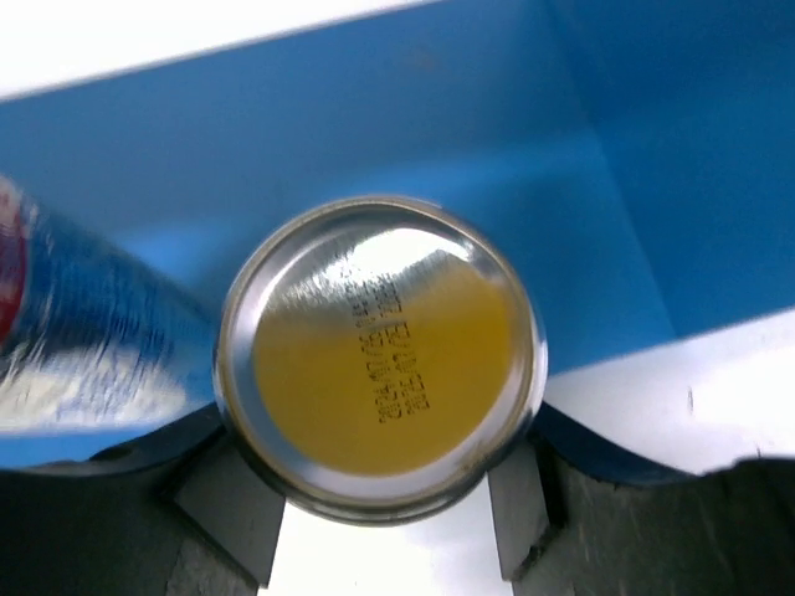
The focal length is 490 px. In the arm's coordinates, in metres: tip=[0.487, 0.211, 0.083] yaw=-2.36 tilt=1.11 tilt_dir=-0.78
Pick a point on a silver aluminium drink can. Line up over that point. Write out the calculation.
Silver aluminium drink can: pixel (380, 354)
Where the gripper would land: (389, 356)
Error right in the picture ≈ 0.004 m
Error up in the picture ≈ -0.006 m
Picture right, in the arm's axes = (cos(yaw), sin(yaw)) = (cos(-2.36), sin(-2.36)) = (-0.710, -0.704)
Picture up, in the arm's axes = (-sin(yaw), cos(yaw)) = (0.704, -0.710)
Move = error right × picture right + error up × picture up = 0.004 × (-0.710, -0.704) + (-0.006) × (0.704, -0.710) = (-0.007, 0.001) m
Goal = tip + move = (0.487, 0.211) + (-0.007, 0.001) = (0.480, 0.212) m
Length of the move = √((-0.007)² + 0.001²) = 0.007 m
Lined up before moving (within 0.02 m)? 0.007 < 0.02, so yes
